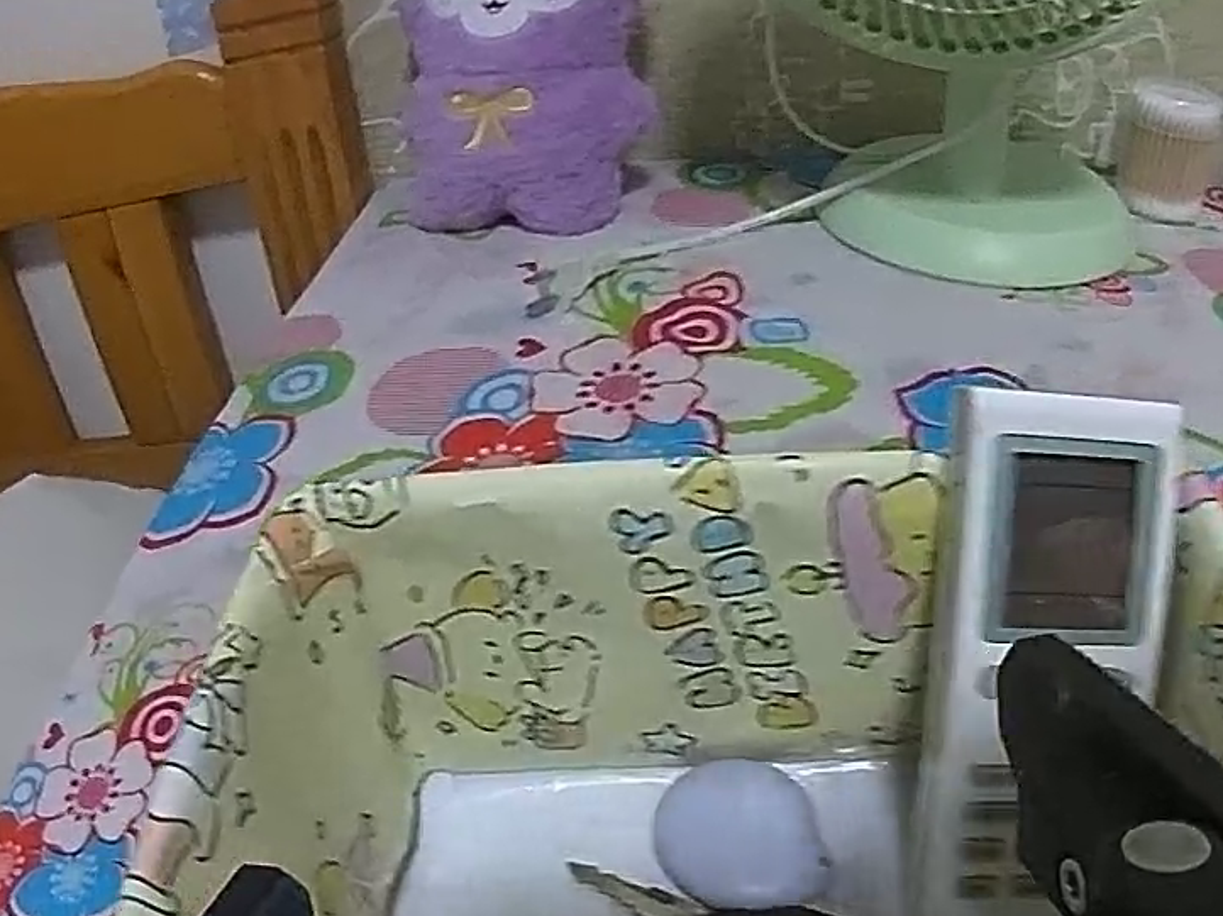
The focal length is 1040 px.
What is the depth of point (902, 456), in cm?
20.7
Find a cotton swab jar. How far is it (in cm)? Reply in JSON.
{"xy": [1176, 129], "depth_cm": 50.1}
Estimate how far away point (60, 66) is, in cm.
53.7
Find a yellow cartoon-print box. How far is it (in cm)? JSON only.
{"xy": [524, 629], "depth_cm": 22.6}
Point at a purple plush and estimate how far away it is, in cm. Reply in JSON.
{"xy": [524, 36], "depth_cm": 46.5}
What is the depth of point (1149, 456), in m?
0.19
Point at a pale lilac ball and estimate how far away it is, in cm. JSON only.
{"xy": [744, 840], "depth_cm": 23.7}
